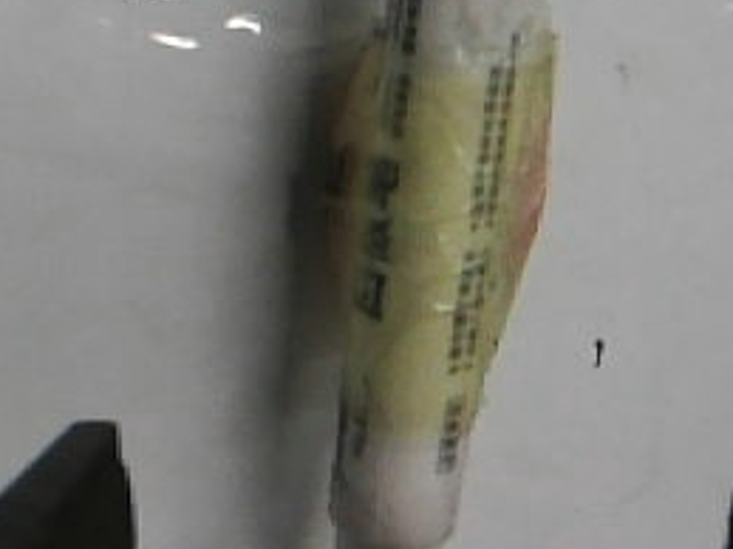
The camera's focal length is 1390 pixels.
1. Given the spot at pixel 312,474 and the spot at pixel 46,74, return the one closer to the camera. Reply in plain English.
The spot at pixel 46,74, it seems.
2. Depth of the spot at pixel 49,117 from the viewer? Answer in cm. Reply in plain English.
The depth is 15.4 cm.
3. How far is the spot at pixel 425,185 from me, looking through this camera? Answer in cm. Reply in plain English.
Looks like 15.0 cm.
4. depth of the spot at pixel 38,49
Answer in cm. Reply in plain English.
Depth: 15.1 cm.
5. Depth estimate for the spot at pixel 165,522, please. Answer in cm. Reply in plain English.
17.6 cm from the camera.
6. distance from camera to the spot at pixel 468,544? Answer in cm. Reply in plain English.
The depth is 19.3 cm.
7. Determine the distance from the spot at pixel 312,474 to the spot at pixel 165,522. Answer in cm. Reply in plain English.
approx 1.9 cm
